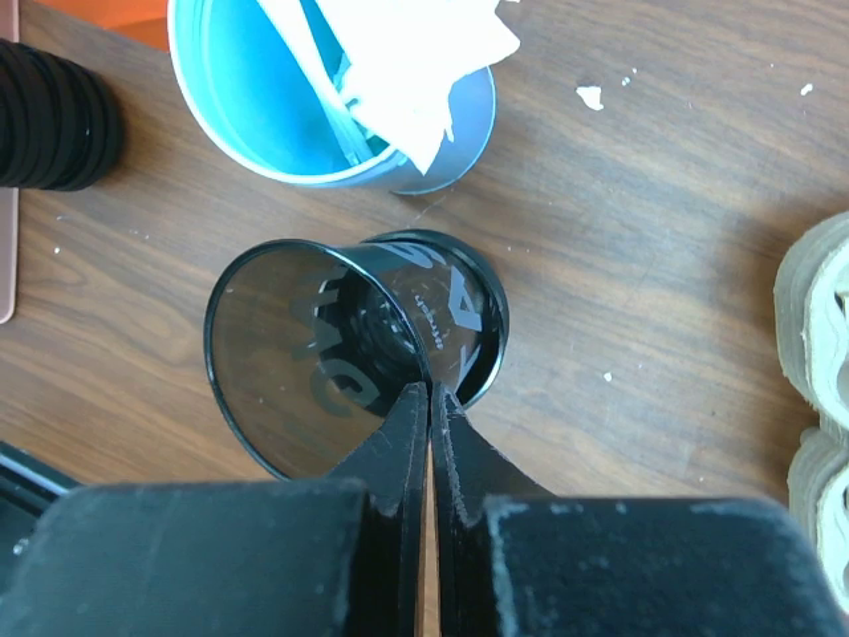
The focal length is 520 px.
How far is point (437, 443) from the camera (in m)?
0.098
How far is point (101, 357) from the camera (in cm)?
42.3
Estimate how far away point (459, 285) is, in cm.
20.8
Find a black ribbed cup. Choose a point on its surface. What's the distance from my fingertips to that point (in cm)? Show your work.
Where the fingertips would meet: pixel (430, 389), depth: about 14.9 cm
Black ribbed cup: pixel (53, 112), depth: about 32.0 cm
Forward = object depth - fingertip depth = 32.0 - 14.9 = 17.1 cm
Right of the fingertips: about -23.5 cm
Down from the fingertips: about -15.1 cm
Straight-line distance = sqrt(forward^2 + right^2 + down^2) = sqrt(17.1^2 + (-23.5)^2 + (-15.1)^2) = 32.8 cm
